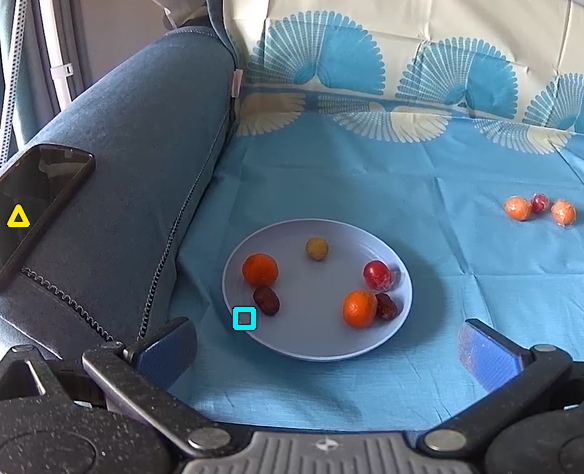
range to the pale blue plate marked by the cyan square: 38 cm.
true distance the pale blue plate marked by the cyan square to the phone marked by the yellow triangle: 23 cm.
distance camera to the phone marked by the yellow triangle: 26 cm.
